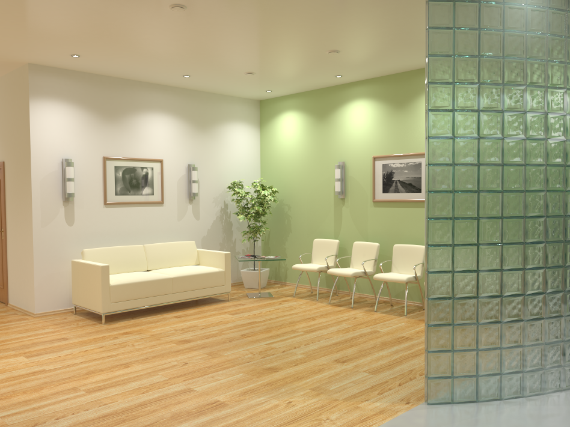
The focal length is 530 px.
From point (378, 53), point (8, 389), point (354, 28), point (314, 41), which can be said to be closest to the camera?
point (8, 389)

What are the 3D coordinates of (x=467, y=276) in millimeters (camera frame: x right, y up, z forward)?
(1367, -473, 4009)

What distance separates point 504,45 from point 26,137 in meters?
5.93

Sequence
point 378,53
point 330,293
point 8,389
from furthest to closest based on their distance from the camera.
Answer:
point 330,293
point 378,53
point 8,389

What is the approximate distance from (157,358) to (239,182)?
14.3 feet

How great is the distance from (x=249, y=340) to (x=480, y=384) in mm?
2598

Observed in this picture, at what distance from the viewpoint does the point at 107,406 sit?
4.01m

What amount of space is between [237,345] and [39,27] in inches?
154

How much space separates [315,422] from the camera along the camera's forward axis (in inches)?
146

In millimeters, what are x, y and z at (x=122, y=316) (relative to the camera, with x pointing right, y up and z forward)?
(-2149, -1371, 7029)

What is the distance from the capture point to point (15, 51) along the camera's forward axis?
641 cm

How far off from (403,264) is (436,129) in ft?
12.6

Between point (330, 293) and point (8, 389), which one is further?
point (330, 293)

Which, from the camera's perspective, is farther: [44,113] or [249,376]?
[44,113]

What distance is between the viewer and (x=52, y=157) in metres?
7.17

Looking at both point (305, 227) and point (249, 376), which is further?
point (305, 227)

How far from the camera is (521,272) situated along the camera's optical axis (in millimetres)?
4107

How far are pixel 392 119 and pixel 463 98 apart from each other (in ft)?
12.9

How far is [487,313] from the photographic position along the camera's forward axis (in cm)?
405

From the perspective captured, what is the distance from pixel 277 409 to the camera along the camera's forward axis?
393 cm

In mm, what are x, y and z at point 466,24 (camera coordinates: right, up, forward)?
(1330, 1385, 3944)

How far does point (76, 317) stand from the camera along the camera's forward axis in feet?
23.0

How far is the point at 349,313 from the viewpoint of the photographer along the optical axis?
717cm
